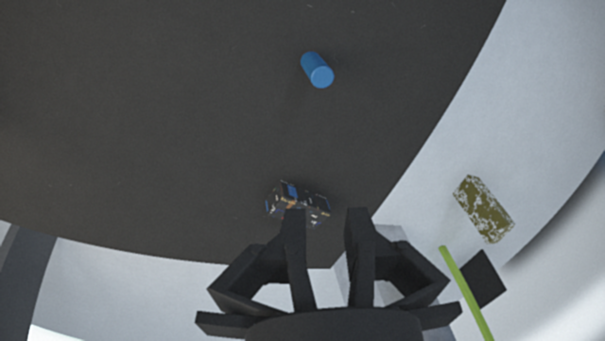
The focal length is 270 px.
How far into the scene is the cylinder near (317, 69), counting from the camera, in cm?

22.6

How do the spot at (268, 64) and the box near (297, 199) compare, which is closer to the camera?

spot at (268, 64)

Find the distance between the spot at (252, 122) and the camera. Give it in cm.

30.5

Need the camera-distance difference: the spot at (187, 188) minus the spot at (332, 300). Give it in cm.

-199.6

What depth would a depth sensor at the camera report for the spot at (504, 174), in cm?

162.7

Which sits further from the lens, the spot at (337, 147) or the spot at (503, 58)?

spot at (503, 58)

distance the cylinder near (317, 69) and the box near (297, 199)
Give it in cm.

18.7

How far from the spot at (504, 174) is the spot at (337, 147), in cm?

193.6

